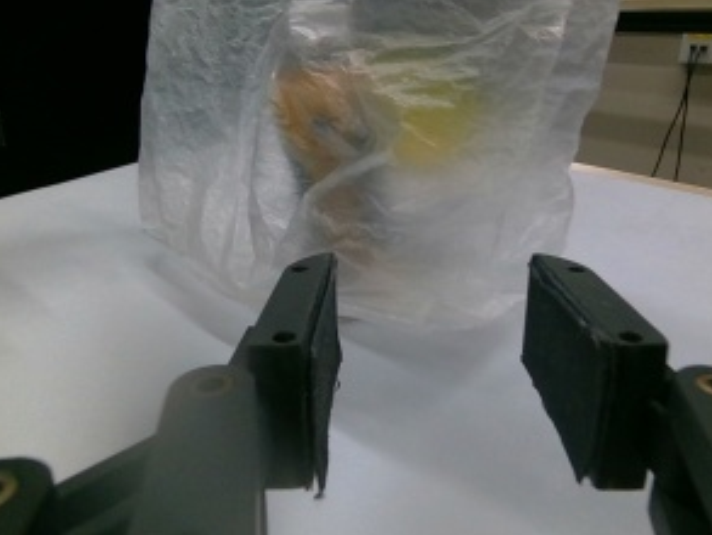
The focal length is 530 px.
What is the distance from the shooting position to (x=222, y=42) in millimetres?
321

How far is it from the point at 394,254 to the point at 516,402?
0.292 ft

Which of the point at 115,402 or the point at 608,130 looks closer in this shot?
the point at 115,402

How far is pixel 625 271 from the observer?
13.11 inches

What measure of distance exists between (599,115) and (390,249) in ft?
5.094

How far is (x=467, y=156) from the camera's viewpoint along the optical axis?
217 millimetres

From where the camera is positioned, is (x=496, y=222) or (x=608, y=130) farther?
(x=608, y=130)

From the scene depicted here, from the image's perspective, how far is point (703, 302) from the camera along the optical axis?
29.4cm

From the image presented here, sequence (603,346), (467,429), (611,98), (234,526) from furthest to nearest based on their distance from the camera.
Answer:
(611,98) → (467,429) → (603,346) → (234,526)

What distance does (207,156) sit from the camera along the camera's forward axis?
12.84 inches

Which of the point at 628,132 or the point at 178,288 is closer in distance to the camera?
the point at 178,288

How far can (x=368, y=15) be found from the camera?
8.98 inches

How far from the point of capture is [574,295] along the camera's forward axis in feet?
0.270

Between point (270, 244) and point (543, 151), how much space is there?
143mm

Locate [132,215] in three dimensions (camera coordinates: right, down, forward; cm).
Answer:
(-20.1, -4.7, 48.7)

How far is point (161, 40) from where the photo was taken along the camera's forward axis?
34.0 centimetres

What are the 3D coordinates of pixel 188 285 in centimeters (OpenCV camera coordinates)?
(-11.4, 1.2, 36.8)

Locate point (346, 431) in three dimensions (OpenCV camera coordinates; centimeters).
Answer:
(-0.4, 7.3, 23.8)

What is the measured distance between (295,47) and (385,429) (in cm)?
18.4

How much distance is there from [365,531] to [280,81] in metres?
0.208

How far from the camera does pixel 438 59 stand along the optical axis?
204mm

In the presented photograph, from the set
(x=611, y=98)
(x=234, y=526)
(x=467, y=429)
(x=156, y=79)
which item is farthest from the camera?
(x=611, y=98)

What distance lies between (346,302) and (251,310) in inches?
3.70
